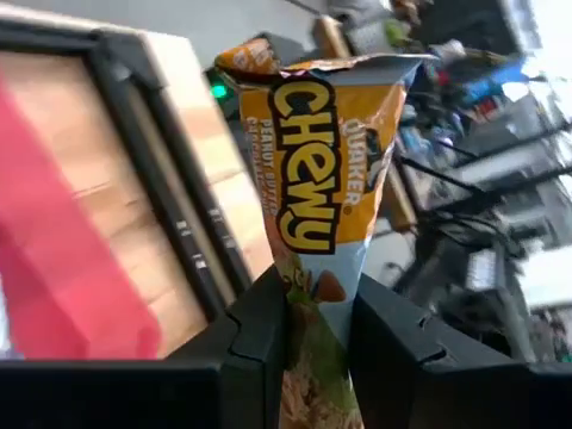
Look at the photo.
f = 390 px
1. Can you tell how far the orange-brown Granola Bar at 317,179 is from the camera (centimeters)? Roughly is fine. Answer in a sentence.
The orange-brown Granola Bar at 317,179 has a depth from the camera of 7 cm.
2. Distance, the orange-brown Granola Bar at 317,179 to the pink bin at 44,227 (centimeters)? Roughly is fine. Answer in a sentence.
distance from the orange-brown Granola Bar at 317,179 to the pink bin at 44,227 is roughly 26 cm
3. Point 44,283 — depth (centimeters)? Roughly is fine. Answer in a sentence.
The image puts point 44,283 at a depth of 27 cm.
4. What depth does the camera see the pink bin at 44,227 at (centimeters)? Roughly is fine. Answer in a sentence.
Along the camera's viewing axis, the pink bin at 44,227 is 27 cm out.
